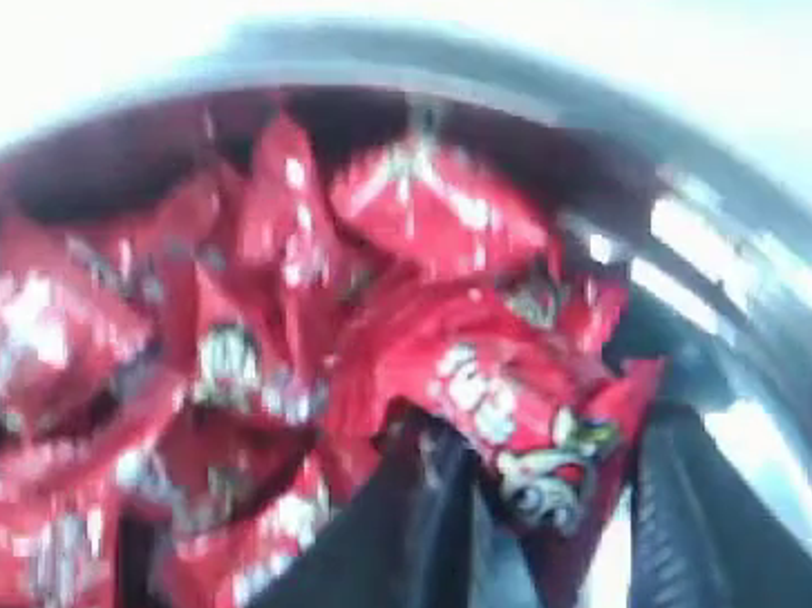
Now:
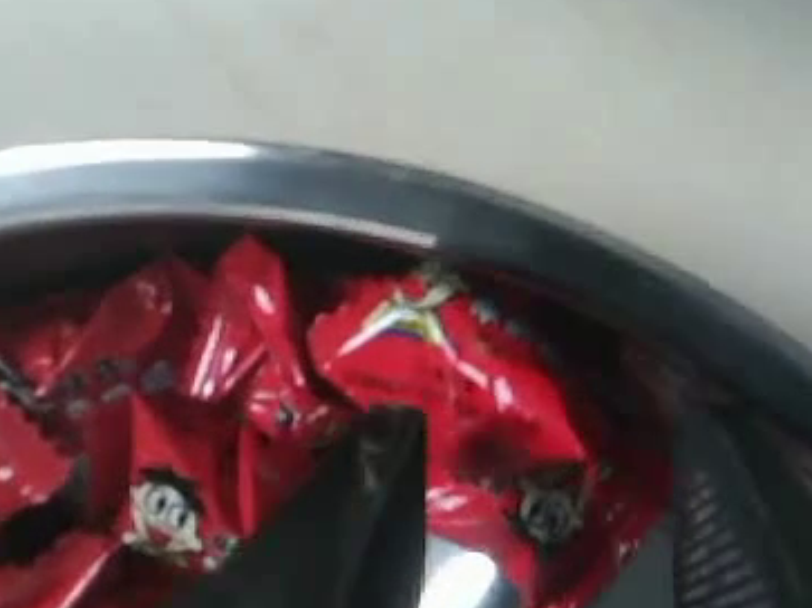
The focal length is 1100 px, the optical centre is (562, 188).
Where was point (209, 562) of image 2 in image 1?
[267, 398]
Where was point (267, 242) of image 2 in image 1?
[294, 119]
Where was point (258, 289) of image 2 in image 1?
[290, 161]
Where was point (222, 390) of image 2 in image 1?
[265, 259]
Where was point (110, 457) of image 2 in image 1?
[181, 318]
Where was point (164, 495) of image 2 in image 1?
[226, 346]
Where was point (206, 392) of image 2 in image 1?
[253, 262]
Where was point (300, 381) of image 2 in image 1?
[328, 233]
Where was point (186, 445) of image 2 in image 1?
[242, 300]
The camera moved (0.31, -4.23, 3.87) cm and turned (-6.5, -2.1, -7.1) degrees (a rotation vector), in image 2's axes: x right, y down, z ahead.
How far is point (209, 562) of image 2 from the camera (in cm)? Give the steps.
In image 1: (267, 398)
Lens distortion: small
Without the rotation = (267, 398) rotated by (6.5, 2.1, 7.1) degrees = (298, 235)
Parallax in y = 235 - 562 = -327 px
Pixels from centre = 235 - 188 = 47 px
Depth = (focal length * move down - pixels from centre * move ahead) / parallax = (1100 * (-4.23) - 47 * 3.87) / (-327) = (-4653 - 181.89) / (-327) = -4834.89 / (-327) = 14.8 cm
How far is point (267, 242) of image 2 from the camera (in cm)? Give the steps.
In image 1: (294, 119)
Lens distortion: small
Without the rotation = (294, 119) rotated by (6.5, 2.1, 7.1) degrees = (351, -37)
Parallax in y = -37 - 242 = -279 px
Pixels from centre = -37 - 188 = -225 px
Depth = (focal length * move down - pixels from centre * move ahead) / parallax = (1100 * (-4.23) - (-225) * 3.87) / (-279) = (-4653 - (-870.75)) / (-279) = -3782.25 / (-279) = 13.6 cm
